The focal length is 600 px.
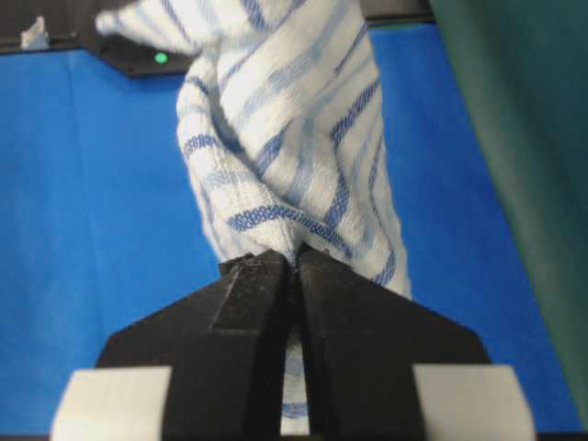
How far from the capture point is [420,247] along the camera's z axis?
1.688 feet

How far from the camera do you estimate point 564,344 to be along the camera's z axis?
1.611 feet

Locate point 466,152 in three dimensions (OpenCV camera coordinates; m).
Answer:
(0.165, -0.072, 0.559)

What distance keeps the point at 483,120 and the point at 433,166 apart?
64 millimetres

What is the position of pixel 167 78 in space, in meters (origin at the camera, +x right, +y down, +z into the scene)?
(-0.109, -0.133, 0.530)

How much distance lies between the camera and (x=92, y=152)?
0.492 metres

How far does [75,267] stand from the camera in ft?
1.501

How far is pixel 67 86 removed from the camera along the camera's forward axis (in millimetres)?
511

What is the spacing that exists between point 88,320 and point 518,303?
352 mm

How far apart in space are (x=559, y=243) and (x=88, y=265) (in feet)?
1.250

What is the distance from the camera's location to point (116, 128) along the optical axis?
19.84 inches

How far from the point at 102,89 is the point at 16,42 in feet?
0.278

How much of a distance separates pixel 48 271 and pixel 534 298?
399 millimetres

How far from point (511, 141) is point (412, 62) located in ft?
0.422

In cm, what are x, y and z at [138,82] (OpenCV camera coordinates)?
(-13.3, -12.9, 52.4)

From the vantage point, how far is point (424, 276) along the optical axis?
506 millimetres

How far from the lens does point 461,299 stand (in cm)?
50.3

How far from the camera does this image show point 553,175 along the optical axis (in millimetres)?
489
